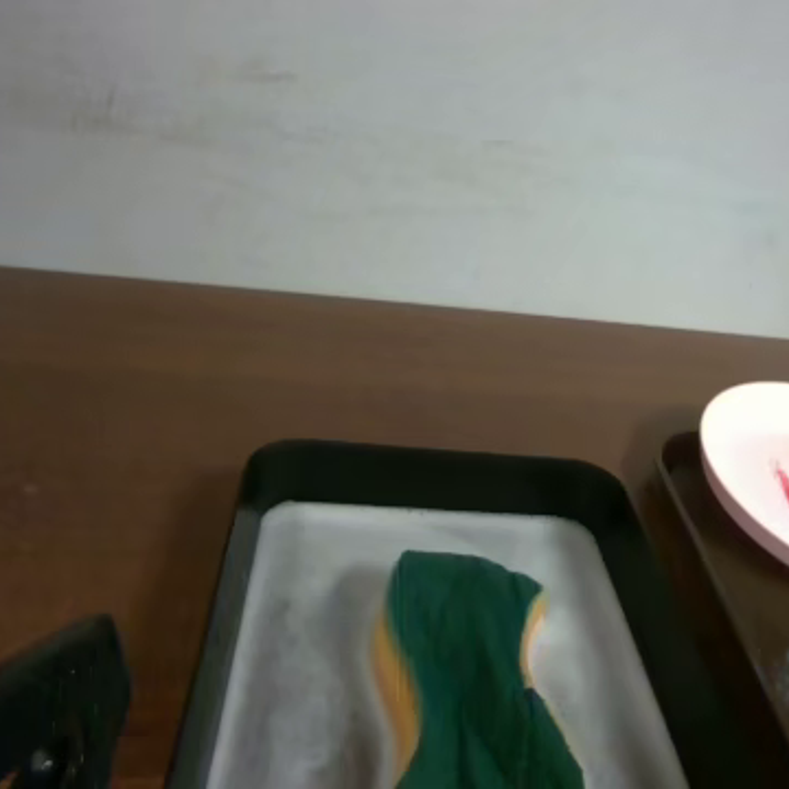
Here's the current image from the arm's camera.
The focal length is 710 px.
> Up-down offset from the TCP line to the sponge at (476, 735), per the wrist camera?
down by 14.0cm
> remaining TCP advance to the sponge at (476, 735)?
9.7cm
